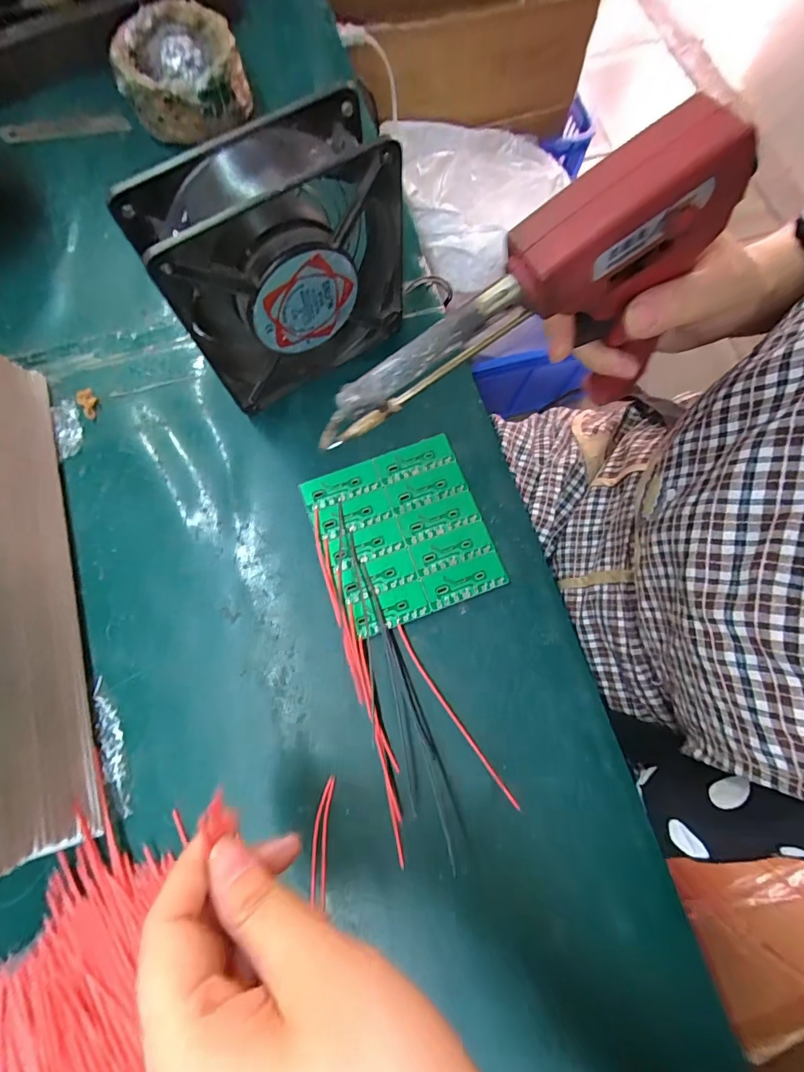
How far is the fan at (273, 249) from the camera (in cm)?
23.7
